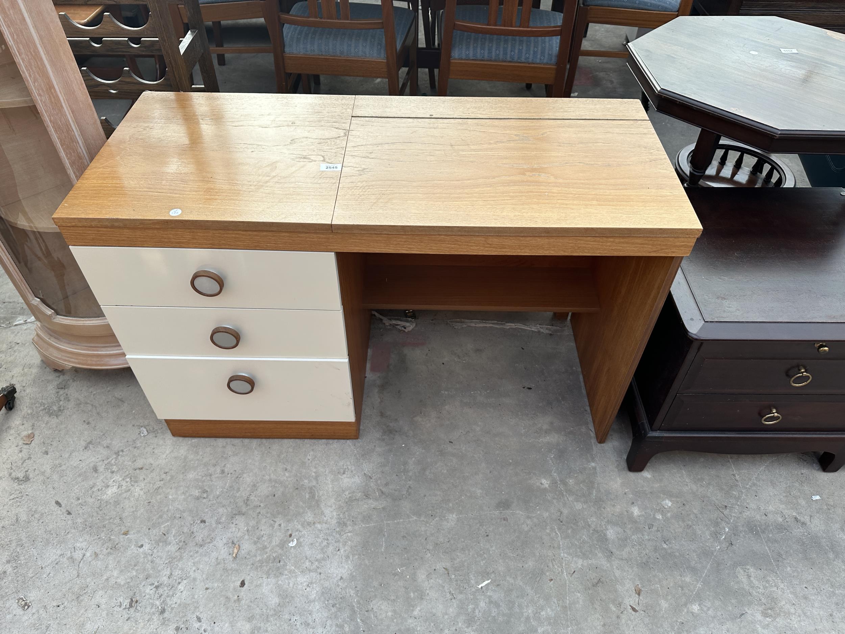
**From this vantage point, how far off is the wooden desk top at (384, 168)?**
Around 1.39m

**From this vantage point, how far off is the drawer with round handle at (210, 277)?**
Around 1.35m

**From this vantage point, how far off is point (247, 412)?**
Around 1.69m

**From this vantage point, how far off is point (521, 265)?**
Around 1.83m

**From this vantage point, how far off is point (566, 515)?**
Around 1.64m

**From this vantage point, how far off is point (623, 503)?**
Around 1.66m

